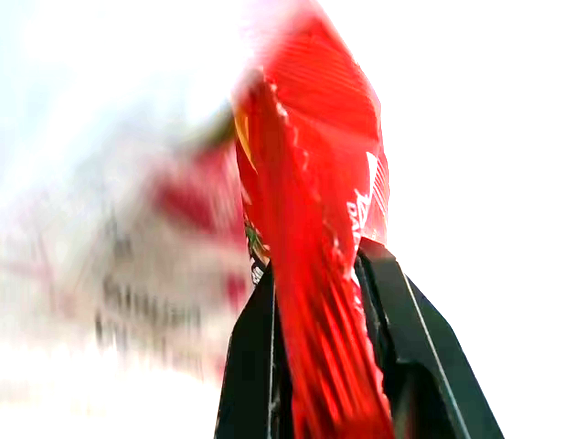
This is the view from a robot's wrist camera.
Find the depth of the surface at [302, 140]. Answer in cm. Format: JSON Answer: {"answer_cm": 6.7}
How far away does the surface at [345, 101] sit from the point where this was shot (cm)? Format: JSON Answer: {"answer_cm": 7.8}
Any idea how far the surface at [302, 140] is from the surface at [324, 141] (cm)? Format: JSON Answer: {"answer_cm": 0.5}
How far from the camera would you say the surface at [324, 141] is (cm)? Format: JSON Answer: {"answer_cm": 6.9}
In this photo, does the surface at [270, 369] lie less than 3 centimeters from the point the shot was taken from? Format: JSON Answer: {"answer": false}
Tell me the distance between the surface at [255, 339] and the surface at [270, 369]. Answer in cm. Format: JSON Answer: {"answer_cm": 0.6}
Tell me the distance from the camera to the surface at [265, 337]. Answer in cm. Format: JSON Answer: {"answer_cm": 6.5}
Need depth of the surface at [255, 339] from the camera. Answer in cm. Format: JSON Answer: {"answer_cm": 6.5}
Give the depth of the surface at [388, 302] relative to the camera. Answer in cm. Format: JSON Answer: {"answer_cm": 6.6}
